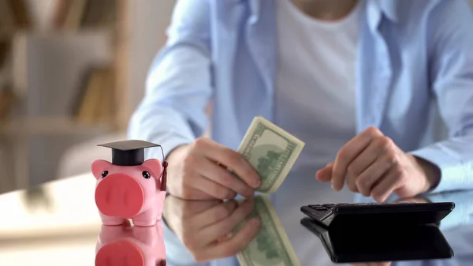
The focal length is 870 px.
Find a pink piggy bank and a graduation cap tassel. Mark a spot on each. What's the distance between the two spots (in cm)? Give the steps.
Pink piggy bank: at (129, 185), depth ≈ 91.5 cm
Graduation cap tassel: at (163, 172), depth ≈ 95.7 cm
Difference in the image plane ≈ 3.4 cm
Depth difference = 95.7 − 91.5 = 4.2 cm
Total distance = √(difference in the image plane² + depth difference²) = √(3.4² + 4.2²) = 5.4 cm
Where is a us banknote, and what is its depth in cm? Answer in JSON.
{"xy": [270, 152], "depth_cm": 111.5}
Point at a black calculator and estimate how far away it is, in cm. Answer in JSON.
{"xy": [378, 212], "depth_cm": 85.2}
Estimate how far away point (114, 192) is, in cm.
91.9
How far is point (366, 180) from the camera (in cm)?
110.6
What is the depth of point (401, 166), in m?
1.13
